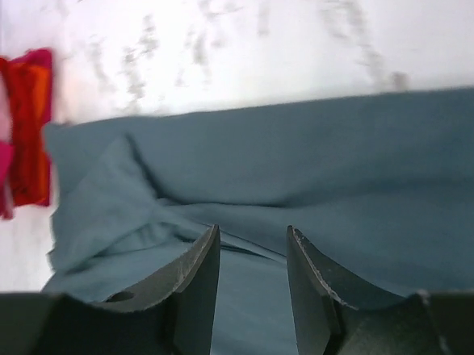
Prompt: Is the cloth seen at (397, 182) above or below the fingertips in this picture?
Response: above

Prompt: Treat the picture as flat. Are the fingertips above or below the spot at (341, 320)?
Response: above

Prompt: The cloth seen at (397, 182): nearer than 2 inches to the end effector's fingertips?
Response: nope

